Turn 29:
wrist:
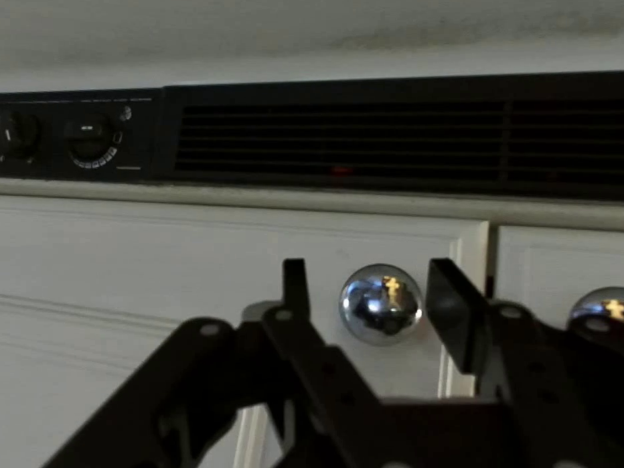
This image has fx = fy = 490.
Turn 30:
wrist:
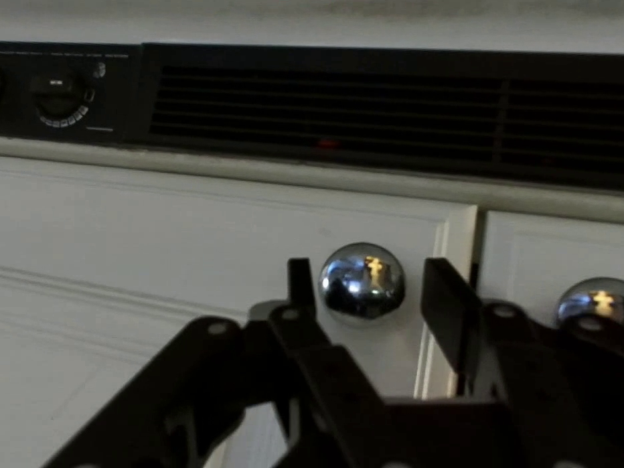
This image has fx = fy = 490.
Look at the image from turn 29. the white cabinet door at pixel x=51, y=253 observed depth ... 0.270 m.
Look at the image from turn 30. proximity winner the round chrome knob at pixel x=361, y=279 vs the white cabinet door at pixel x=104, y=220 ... The round chrome knob.
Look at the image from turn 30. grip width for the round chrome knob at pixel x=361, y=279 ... 0.031 m.
